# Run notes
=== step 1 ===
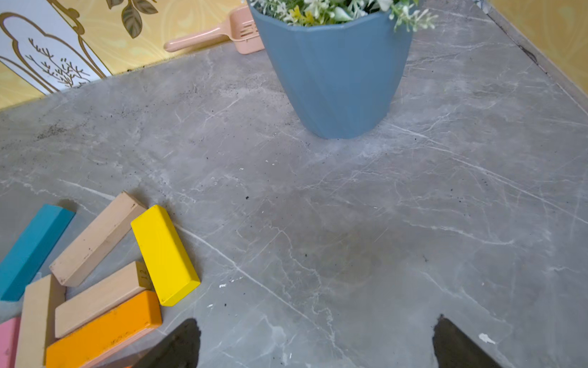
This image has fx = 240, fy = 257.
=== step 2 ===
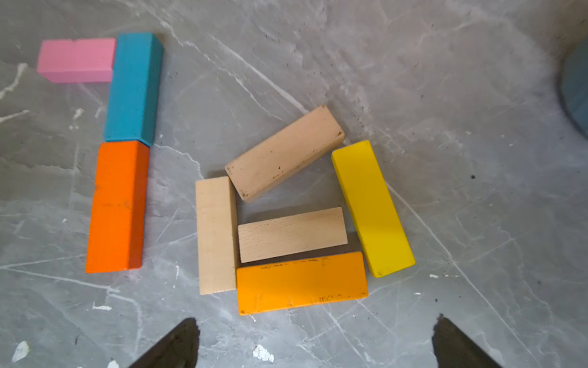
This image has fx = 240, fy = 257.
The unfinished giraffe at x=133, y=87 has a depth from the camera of 0.209 meters.
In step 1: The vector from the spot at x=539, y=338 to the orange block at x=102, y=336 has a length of 0.339 meters.
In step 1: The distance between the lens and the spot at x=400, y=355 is 0.166 meters.
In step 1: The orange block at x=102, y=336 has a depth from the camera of 0.207 meters.
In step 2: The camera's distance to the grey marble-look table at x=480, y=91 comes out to 0.208 meters.
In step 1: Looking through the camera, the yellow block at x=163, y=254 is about 0.228 meters away.
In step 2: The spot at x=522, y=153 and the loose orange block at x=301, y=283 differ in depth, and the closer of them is the loose orange block at x=301, y=283.
